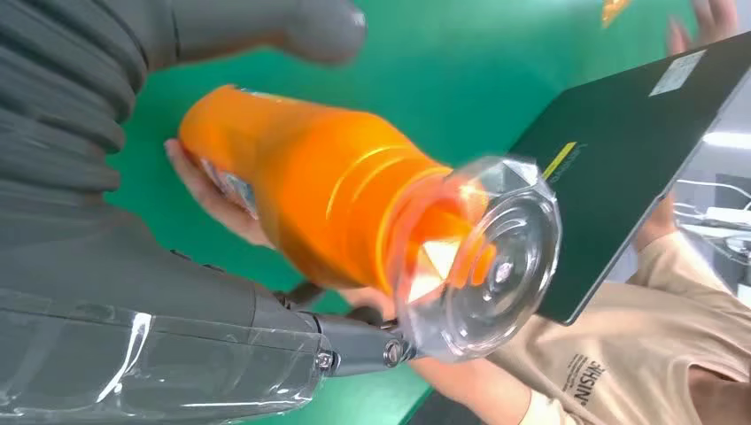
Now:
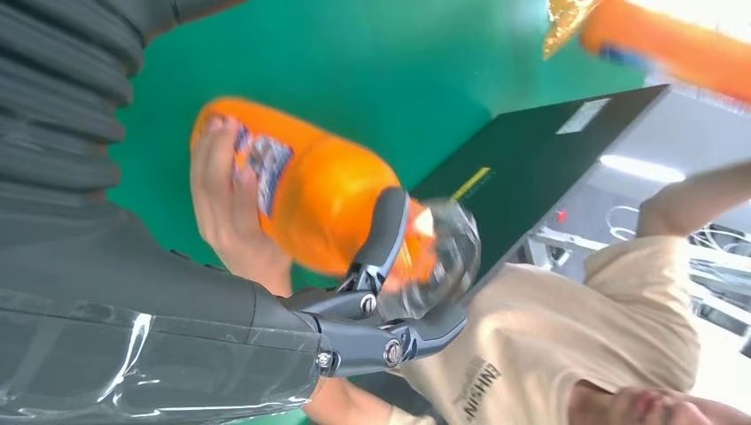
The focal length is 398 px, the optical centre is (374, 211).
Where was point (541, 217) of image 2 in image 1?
[667, 180]
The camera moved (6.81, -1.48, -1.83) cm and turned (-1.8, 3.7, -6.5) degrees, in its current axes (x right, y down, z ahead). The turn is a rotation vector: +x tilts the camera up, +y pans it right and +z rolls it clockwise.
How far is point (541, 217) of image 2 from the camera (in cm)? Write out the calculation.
Match in image 1: (667, 180)
Lens distortion: small
Without the rotation = (667, 180) rotated by (1.8, -3.7, 6.5) degrees = (632, 200)
Shift in x = 632 - 541 = 91 px
Pixels from centre = 632 - 374 = 258 px
Depth = (focal length * move right - pixels from centre * move ahead) / shift = (398 * 6.81 - 258 * (-1.83)) / 91 = (2710.38 - (-472.14)) / 91 = 3182.52 / 91 = 35.0 cm
